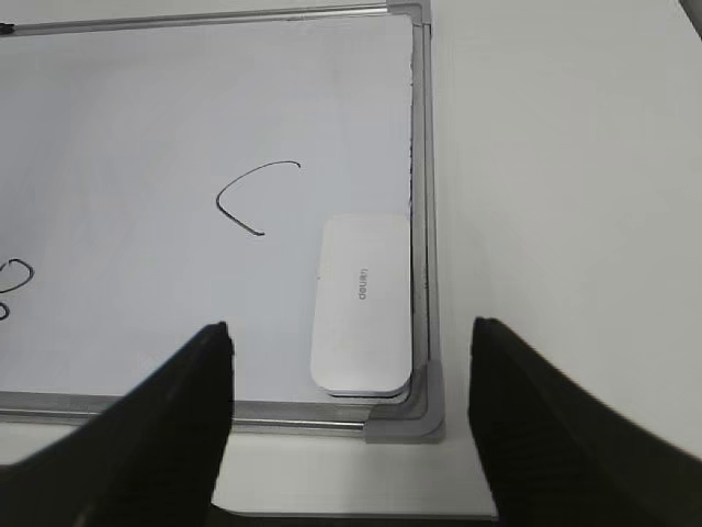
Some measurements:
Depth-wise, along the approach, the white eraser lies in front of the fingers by 19.4 centimeters.
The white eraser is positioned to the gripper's right.
